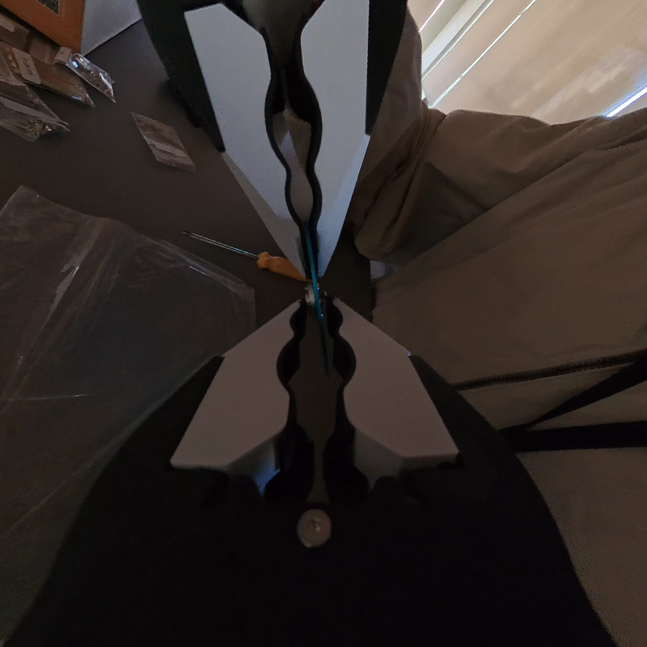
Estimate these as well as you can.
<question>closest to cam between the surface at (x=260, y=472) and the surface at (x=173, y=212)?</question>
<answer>The closer one is the surface at (x=260, y=472).</answer>
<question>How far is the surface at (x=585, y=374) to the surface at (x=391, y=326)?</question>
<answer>Straight line: 19.1 cm.</answer>
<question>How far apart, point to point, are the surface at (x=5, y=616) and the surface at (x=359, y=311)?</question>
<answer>I get 35.4 cm.</answer>
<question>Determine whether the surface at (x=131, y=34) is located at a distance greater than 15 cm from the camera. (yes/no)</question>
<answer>yes</answer>
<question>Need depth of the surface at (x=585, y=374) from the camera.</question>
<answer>21.8 cm from the camera.</answer>
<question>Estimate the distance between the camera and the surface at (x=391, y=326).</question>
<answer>Roughly 37.1 cm.</answer>
